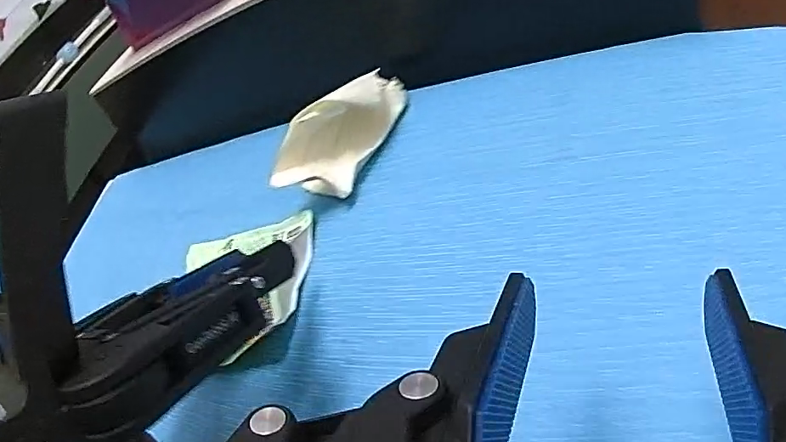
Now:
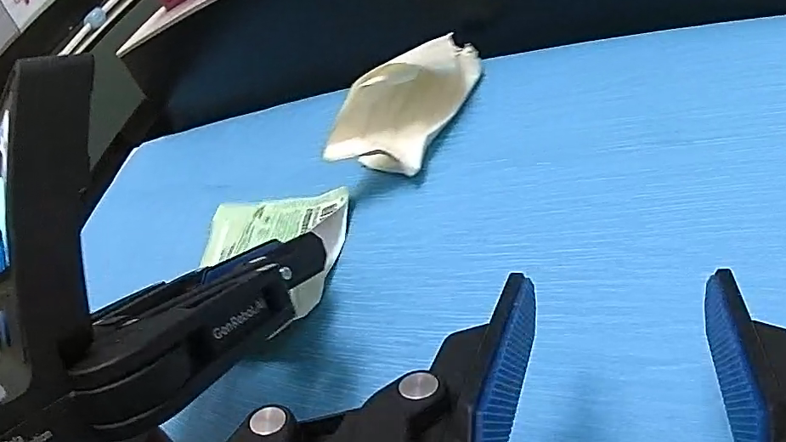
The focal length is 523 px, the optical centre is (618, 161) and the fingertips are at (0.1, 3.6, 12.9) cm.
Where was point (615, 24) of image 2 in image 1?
[530, 51]
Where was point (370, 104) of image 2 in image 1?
[308, 136]
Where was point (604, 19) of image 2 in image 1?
[520, 47]
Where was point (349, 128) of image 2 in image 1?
[291, 158]
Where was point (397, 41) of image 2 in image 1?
[336, 76]
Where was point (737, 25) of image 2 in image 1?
[643, 46]
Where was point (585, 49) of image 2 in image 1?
[503, 76]
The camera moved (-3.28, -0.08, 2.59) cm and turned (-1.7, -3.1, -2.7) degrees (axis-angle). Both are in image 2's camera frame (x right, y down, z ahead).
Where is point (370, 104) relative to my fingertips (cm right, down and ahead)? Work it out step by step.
In image 1: (308, 136)
Lens distortion: too large to triangulate
Depth by eye ≈ 23.4 cm
Right of the camera ≈ -12.1 cm
Down from the camera ≈ -2.8 cm
From the fingertips = (right, down, depth) - fingertips = (-12.1, -2.8, 23.4) - (0.1, 3.6, 12.9) = (-12.2, -6.4, 10.5) cm
Between the fingers? no
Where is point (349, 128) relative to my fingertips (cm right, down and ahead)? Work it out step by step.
In image 1: (291, 158)
Lens distortion: too large to triangulate
Depth by eye ≈ 23.1 cm
Right of the camera ≈ -13.1 cm
Down from the camera ≈ -1.6 cm
From the fingertips = (right, down, depth) - fingertips = (-13.1, -1.6, 23.1) - (0.1, 3.6, 12.9) = (-13.2, -5.2, 10.2) cm
Between the fingers? no
